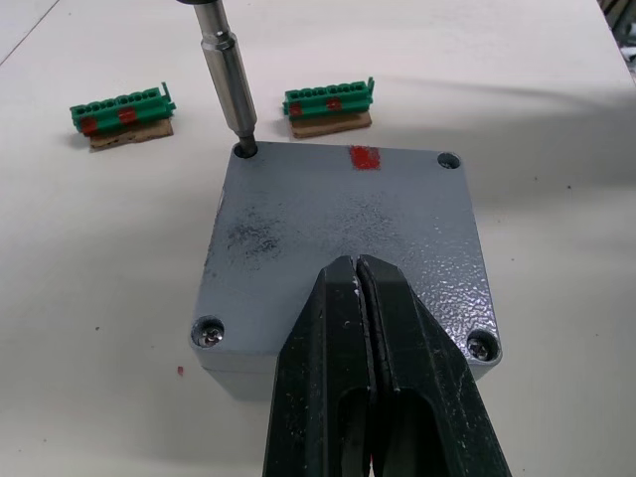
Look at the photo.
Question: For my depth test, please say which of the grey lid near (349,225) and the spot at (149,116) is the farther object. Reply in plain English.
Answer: The spot at (149,116) is further away.

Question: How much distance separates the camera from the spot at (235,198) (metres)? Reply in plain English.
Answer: It's roughly 0.105 m from the lens.

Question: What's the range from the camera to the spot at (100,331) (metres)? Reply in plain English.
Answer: 0.131 m, roughly.

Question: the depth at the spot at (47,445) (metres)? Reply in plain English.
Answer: It's 0.111 m away.

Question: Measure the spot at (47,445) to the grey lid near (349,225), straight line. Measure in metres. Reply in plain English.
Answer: Best guess: 0.109 m.

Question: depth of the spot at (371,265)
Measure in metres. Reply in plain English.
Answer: I'd say 0.094 m.

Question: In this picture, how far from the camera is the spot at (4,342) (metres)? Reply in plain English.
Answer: 0.129 m from the camera.

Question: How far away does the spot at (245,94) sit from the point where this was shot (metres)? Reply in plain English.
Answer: Roughly 0.107 m.

